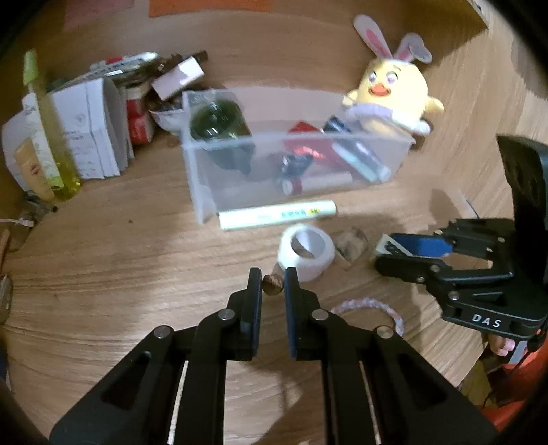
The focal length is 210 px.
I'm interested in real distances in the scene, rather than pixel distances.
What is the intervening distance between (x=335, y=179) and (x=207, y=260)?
5.85 inches

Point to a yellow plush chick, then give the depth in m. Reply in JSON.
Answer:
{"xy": [394, 92], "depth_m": 0.271}

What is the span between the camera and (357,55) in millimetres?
315

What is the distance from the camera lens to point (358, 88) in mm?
347

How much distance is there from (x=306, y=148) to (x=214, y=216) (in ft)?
0.332

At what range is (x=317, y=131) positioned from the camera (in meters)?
0.276

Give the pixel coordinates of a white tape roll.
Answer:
(306, 252)

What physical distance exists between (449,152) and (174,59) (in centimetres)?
50.2

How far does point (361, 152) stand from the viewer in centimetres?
18.9

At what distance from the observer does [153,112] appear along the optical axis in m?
0.234

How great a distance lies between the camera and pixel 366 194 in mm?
235

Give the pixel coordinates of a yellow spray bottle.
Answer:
[55,137]

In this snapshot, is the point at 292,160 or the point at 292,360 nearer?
the point at 292,360

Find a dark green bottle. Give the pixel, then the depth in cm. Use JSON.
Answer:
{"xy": [219, 123], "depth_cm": 13.4}

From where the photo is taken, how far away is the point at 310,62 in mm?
317

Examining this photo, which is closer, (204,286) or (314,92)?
(204,286)

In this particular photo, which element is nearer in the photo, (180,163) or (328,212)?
(328,212)

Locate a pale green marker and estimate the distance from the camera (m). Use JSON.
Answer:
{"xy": [277, 215], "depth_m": 0.180}

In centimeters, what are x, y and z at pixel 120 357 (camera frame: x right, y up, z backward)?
(-10.6, -9.4, -9.2)

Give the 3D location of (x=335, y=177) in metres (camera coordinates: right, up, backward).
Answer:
(0.064, 0.046, -0.208)

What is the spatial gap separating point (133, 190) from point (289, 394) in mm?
245

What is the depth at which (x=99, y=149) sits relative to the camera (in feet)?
0.577
